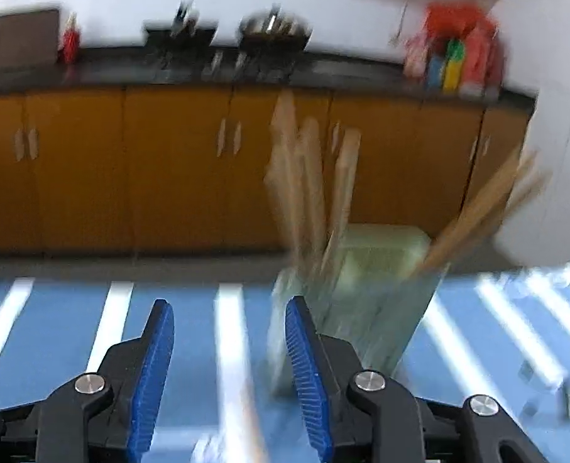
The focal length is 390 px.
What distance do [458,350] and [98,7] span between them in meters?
1.891

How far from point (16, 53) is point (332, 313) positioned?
6.199 feet

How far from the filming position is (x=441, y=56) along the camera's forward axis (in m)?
1.870

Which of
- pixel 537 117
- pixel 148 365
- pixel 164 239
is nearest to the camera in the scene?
pixel 148 365

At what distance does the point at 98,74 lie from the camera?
1.226m

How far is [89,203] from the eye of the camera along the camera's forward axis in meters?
1.344

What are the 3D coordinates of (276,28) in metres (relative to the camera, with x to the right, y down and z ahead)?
(-0.012, -0.802, 1.393)

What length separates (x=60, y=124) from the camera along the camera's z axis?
116.4 cm

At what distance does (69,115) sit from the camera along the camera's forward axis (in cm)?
115.9

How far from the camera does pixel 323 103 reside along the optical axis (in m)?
1.401

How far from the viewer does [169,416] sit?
308 mm

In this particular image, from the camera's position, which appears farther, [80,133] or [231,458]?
[80,133]

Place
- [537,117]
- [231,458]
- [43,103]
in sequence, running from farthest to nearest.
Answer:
[537,117] > [43,103] > [231,458]

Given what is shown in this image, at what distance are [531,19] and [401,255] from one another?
203.9 centimetres

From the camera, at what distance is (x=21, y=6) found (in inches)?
51.32

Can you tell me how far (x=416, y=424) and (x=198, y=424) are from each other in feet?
0.949

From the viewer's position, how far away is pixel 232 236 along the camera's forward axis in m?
1.582

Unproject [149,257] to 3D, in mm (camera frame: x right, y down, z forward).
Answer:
(-566, 112, 1558)

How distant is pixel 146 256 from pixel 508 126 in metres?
1.820

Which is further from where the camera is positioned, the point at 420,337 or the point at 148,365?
the point at 420,337

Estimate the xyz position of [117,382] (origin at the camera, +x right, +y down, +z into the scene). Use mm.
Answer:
(-37, 35, 79)

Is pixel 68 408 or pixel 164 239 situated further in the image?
pixel 164 239

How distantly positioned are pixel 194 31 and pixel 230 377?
1.310 m
